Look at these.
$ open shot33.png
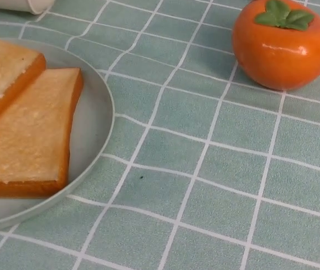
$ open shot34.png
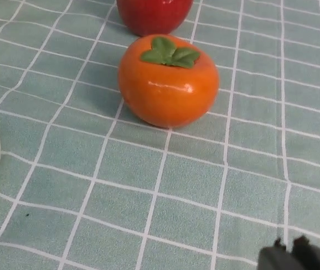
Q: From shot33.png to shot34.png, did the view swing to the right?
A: yes
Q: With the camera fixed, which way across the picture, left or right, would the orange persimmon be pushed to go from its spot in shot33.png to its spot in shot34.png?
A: left
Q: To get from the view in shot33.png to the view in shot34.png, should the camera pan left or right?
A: right
